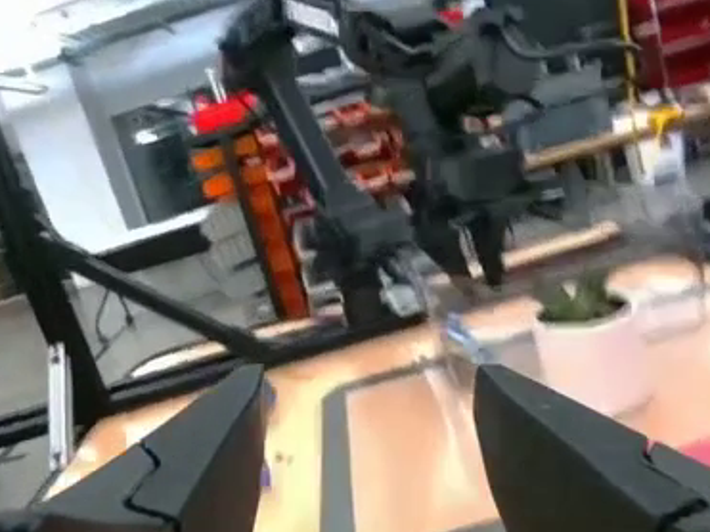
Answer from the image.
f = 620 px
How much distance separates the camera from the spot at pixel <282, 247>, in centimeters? 271.4 centimeters
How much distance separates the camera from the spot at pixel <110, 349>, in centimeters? 435.2 centimeters
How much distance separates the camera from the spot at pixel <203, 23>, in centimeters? 503.4 centimeters
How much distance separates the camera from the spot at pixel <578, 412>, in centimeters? 8.5 centimeters
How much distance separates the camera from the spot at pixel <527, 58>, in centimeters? 49.2 centimeters
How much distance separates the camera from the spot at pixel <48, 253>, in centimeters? 69.9 centimeters
